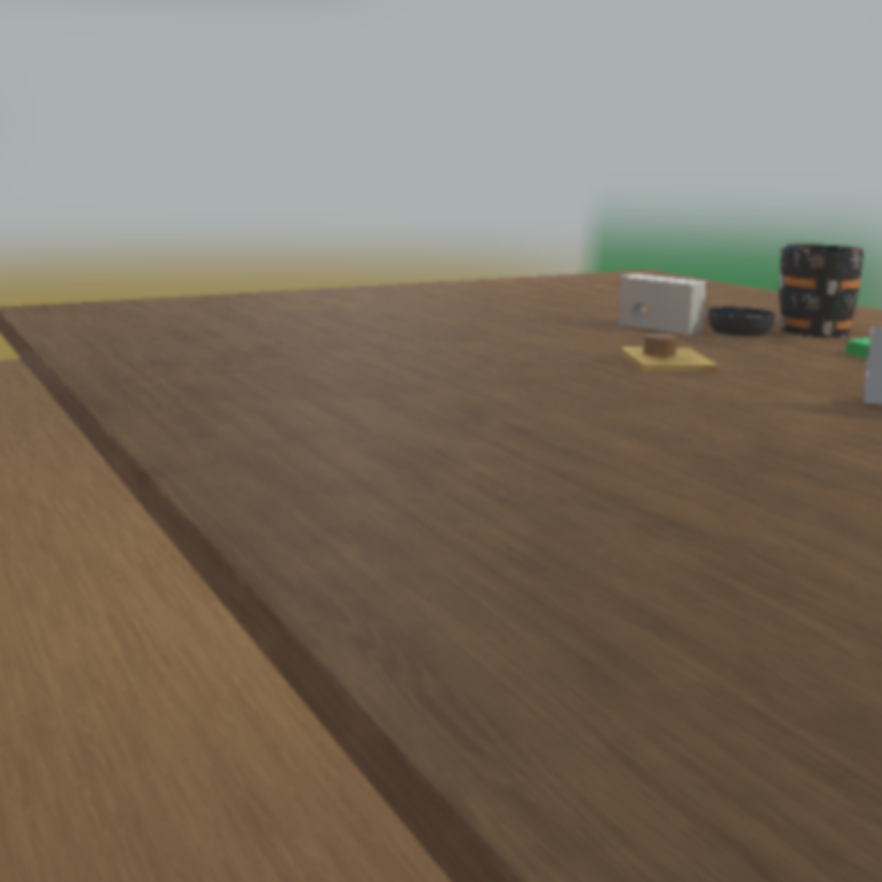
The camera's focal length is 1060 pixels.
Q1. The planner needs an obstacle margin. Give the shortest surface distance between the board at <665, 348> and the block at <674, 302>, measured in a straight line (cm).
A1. approximately 13 cm

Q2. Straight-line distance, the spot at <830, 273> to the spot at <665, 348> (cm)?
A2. approximately 31 cm

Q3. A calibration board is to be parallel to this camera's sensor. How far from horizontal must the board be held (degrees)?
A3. approximately 74 deg

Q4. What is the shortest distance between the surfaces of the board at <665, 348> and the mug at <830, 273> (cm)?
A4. approximately 22 cm

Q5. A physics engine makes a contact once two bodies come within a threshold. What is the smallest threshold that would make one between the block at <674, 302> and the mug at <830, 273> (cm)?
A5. approximately 10 cm

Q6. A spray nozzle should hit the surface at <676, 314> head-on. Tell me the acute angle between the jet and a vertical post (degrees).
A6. approximately 90 deg

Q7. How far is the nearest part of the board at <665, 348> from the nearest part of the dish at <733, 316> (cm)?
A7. approximately 15 cm

